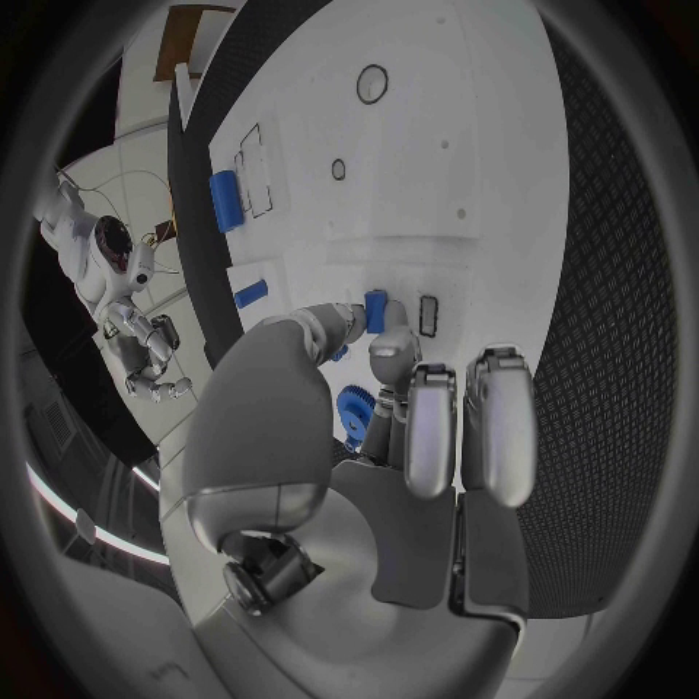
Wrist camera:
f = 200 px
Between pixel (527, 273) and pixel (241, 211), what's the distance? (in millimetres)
282
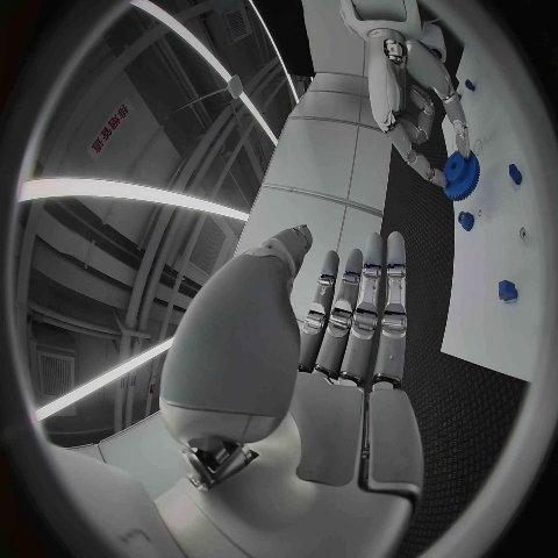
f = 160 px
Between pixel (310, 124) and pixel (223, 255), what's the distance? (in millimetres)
2455
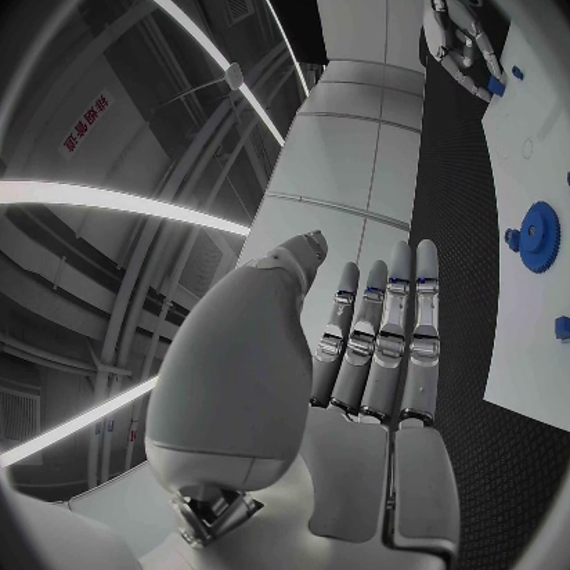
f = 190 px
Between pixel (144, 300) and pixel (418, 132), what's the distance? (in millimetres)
3339
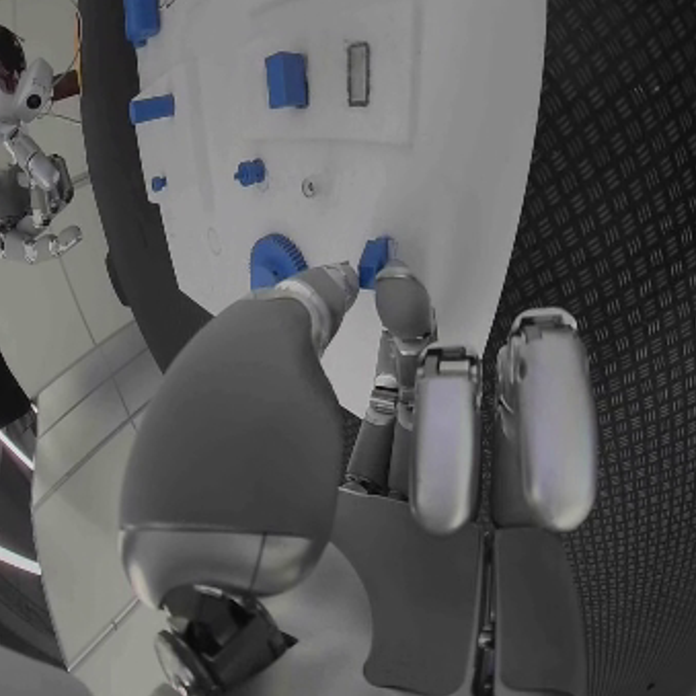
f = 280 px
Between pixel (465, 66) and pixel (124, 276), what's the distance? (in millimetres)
1015
